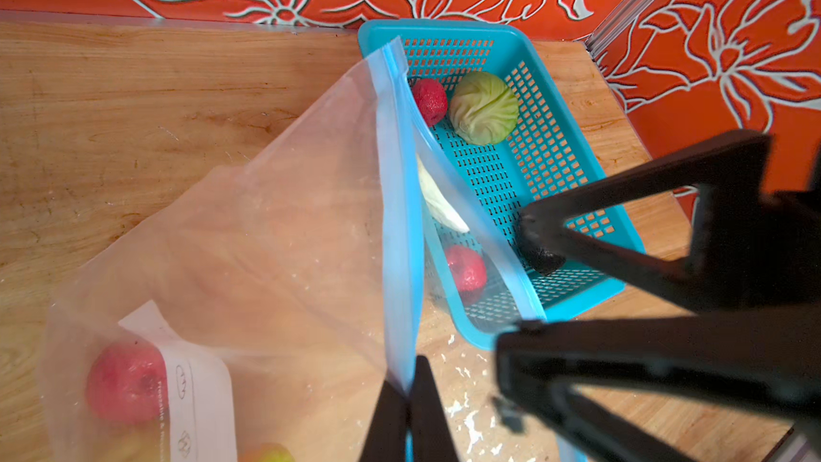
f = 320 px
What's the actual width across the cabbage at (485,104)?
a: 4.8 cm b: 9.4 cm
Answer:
b
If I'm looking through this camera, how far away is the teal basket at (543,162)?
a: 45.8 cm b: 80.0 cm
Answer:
a
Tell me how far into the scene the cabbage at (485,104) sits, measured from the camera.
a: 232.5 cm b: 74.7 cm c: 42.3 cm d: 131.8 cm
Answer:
c
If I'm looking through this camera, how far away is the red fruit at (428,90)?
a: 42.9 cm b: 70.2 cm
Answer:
a
